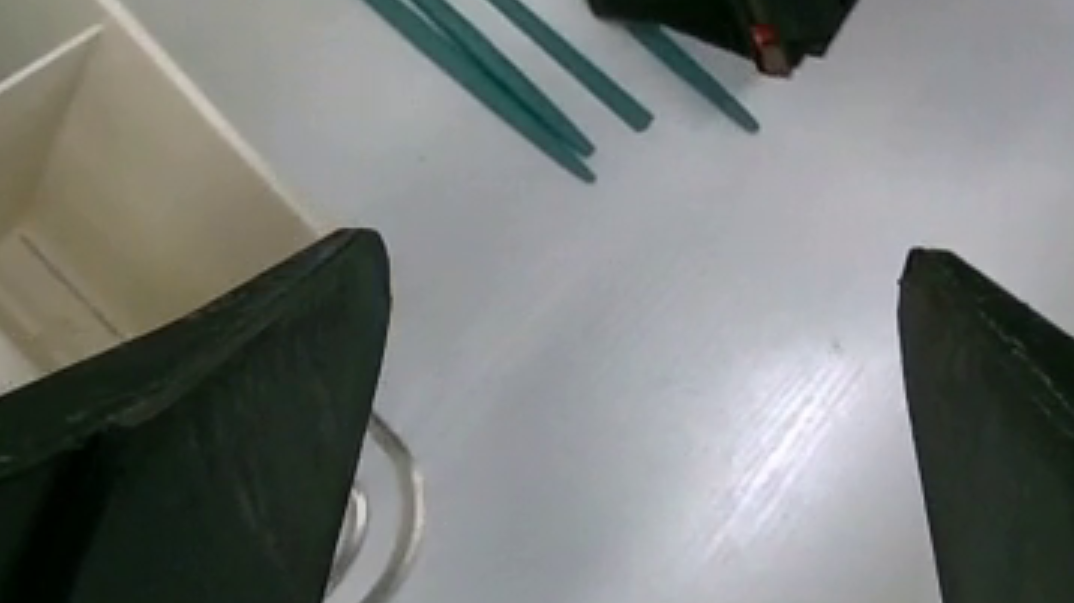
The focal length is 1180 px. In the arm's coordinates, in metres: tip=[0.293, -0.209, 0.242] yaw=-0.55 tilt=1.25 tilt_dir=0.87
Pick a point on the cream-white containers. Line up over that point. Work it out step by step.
Cream-white containers: at (55, 181)
Spot straight below the gripper: (338, 418)
Gap right in the image ≈ -0.076 m
Gap up in the image ≈ 0.031 m
Image right, in the arm's axes = (cos(yaw), sin(yaw)) = (cos(-0.55), sin(-0.55)) = (0.853, -0.523)
Image up, in the arm's axes = (-sin(yaw), cos(yaw)) = (0.523, 0.853)
Move = gap right × image right + gap up × image up = -0.076 × (0.853, -0.523) + 0.031 × (0.523, 0.853) = (-0.049, 0.066) m
Goal = tip + move = (0.293, -0.209) + (-0.049, 0.066) = (0.244, -0.143) m
Distance to move = √((-0.049)² + 0.066²) = 0.082 m
Lined up before moving (within 0.02 m)? 0.082 ≥ 0.02, so no
